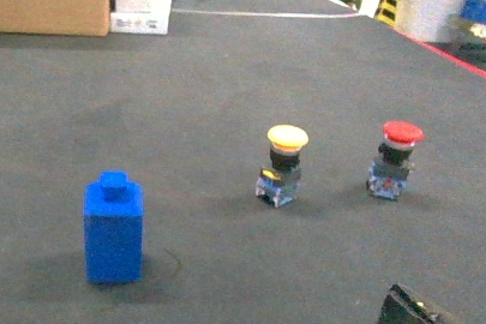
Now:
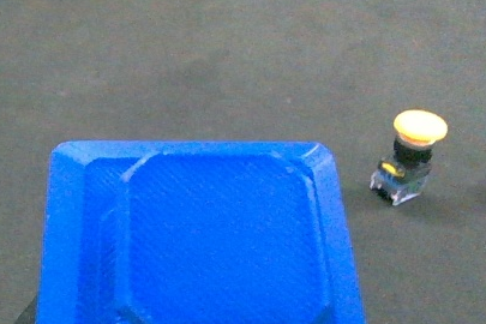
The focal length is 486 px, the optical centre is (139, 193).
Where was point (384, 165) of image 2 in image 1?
[264, 171]
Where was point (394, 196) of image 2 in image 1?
[274, 198]
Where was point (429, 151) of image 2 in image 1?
[297, 157]
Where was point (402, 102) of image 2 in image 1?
hidden
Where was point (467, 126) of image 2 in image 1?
[329, 148]
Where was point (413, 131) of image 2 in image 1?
[283, 139]
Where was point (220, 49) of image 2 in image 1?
[123, 97]
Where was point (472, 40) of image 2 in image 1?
[330, 90]
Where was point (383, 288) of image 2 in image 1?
[271, 267]
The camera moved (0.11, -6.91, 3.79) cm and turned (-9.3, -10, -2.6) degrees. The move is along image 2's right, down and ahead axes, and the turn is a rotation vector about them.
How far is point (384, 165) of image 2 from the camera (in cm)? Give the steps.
Same point in image 1: (264, 171)
Lens distortion: small
Without the rotation = (264, 171) rotated by (9.3, 10, 2.6) degrees = (366, 95)
Parallax in y = 95 − 165 = -70 px
Pixels from centre = 95 − 193 = -98 px
Depth = (focal length × move down − pixels from centre × move ahead) / parallax = (486 × (-6.91) − (-98) × 3.79) / (-70) = (-3358.26 − (-371.42)) / (-70) = -2986.84 / (-70) = 42.7 cm
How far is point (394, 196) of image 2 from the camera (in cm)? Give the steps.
Same point in image 1: (274, 198)
Lens distortion: small
Without the rotation = (274, 198) rotated by (9.3, 10, 2.6) degrees = (375, 125)
Parallax in y = 125 − 196 = -71 px
Pixels from centre = 125 − 193 = -68 px
Depth = (focal length × move down − pixels from centre × move ahead) / parallax = (486 × (-6.91) − (-68) × 3.79) / (-71) = (-3358.26 − (-257.72)) / (-71) = -3100.54 / (-71) = 43.7 cm
